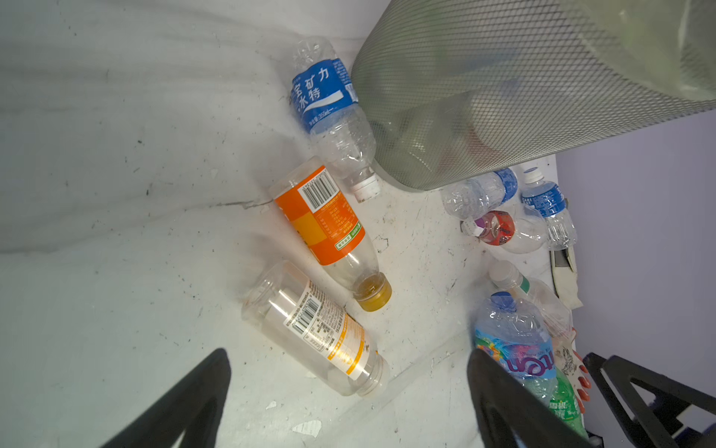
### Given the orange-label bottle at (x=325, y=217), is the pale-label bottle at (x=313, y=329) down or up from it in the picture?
down

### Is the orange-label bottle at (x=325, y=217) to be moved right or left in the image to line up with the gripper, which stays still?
right

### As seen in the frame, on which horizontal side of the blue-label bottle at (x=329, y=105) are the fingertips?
right

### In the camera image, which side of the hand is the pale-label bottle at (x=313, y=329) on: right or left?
left

